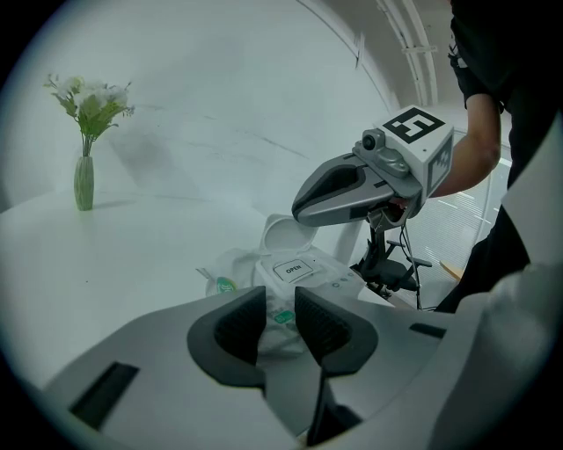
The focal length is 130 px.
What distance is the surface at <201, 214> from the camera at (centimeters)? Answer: 37.8 cm
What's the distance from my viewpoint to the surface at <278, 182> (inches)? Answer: 28.7 in
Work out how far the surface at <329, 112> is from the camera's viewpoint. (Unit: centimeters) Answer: 73.6 cm
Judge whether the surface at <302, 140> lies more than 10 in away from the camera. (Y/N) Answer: Y
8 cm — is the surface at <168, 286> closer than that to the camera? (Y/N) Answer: N
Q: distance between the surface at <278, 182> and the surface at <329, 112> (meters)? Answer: 0.648 m
